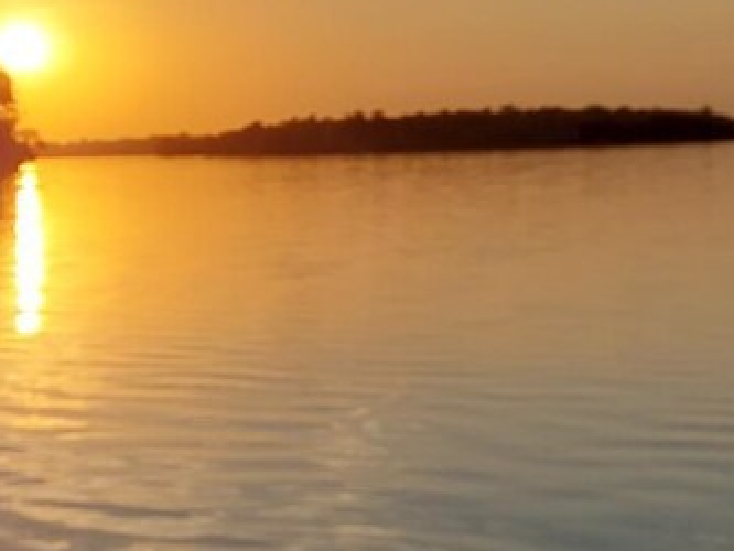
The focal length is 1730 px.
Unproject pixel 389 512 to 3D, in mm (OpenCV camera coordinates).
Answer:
(188, 2212, 16326)

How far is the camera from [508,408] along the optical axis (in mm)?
22608

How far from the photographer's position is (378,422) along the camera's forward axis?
21.6 meters

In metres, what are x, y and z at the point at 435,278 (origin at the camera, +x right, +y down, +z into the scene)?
(1.63, 0.07, 42.69)

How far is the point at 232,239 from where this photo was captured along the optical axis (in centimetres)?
6355

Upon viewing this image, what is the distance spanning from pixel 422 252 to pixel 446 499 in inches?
1390

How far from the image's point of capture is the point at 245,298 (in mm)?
38670

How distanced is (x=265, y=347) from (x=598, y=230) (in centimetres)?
3272

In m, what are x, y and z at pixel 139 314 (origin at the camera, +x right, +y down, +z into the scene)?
(-4.78, 0.81, 36.05)

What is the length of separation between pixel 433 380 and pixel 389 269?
20.6 metres

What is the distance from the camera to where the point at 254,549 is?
1466 cm

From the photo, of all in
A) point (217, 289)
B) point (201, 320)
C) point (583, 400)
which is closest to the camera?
point (583, 400)

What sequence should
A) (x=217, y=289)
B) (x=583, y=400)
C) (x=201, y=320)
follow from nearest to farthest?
1. (x=583, y=400)
2. (x=201, y=320)
3. (x=217, y=289)

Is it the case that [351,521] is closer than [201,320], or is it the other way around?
[351,521]

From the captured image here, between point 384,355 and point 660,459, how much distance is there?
9.57 meters

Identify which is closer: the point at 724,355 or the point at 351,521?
the point at 351,521

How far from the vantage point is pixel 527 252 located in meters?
51.0

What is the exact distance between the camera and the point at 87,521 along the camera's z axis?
51.9ft

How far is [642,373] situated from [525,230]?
3642cm

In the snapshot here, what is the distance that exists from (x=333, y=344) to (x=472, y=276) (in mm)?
13910

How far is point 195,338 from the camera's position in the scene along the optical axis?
31.0 meters

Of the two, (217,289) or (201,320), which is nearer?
(201,320)

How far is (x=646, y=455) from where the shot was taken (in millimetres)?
19179
